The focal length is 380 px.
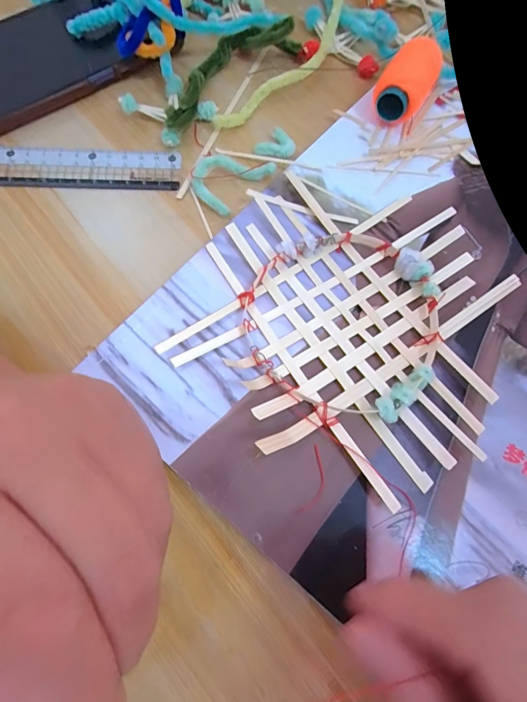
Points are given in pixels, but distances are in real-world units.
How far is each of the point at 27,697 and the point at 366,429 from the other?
0.516ft

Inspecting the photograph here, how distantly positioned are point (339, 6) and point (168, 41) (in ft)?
0.434

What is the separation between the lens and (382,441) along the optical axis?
19.2cm

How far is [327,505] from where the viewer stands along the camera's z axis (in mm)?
182

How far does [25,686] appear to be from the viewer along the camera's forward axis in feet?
0.229

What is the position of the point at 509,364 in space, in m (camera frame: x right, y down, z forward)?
(0.135, 0.007, 0.207)

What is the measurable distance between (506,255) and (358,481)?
0.528 feet

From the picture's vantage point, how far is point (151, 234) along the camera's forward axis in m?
0.227

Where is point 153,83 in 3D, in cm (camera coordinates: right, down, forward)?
(-7.6, -18.4, 26.1)

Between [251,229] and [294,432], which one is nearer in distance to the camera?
[294,432]

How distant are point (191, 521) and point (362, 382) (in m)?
0.110

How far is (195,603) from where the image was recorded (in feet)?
0.564

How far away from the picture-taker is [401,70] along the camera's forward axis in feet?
0.757

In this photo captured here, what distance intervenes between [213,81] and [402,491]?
0.935 ft

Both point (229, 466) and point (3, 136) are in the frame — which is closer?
point (229, 466)

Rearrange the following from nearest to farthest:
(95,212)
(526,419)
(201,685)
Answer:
(201,685)
(526,419)
(95,212)

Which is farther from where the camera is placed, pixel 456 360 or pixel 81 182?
pixel 81 182

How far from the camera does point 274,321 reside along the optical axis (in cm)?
20.6

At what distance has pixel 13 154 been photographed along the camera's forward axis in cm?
23.4

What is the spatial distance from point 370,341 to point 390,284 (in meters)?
0.038

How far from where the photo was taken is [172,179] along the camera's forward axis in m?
0.238

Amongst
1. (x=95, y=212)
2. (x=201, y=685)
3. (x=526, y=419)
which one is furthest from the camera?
(x=95, y=212)

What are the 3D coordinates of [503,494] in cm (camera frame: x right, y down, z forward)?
(11.8, 7.1, 18.6)
